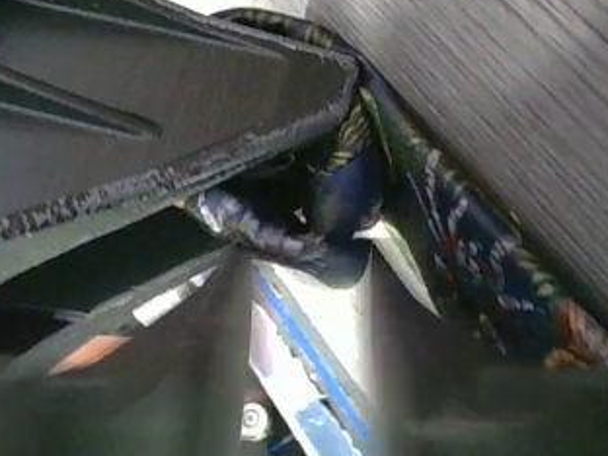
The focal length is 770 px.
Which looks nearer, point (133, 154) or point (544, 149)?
point (544, 149)

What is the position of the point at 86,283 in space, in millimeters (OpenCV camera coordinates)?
(-43, 11, 155)

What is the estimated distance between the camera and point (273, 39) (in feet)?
0.443

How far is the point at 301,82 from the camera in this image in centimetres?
13.3

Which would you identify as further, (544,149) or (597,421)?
(544,149)

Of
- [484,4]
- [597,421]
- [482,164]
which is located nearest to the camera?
[597,421]

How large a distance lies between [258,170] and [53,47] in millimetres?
44

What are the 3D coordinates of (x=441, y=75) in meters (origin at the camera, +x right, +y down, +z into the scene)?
(0.021, -0.023, 0.113)

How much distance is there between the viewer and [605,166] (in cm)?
9.0

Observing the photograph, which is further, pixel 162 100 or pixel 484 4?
pixel 162 100

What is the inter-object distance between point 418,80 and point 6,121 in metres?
0.073

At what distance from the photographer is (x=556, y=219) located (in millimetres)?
108

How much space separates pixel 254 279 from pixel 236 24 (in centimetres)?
5.1

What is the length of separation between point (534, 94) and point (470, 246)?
39 millimetres

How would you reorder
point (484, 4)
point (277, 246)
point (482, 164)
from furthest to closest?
point (277, 246) → point (482, 164) → point (484, 4)

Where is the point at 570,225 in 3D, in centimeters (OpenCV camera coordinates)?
(3.7, 0.0, 10.6)

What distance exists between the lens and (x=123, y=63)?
13.8cm

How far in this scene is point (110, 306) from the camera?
0.159 meters

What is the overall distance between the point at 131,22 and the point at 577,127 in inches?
3.42

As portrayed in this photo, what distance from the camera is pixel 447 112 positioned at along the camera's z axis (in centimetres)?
11.8

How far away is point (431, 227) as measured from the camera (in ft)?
0.458

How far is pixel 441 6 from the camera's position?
0.102 m

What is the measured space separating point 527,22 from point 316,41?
0.195 ft
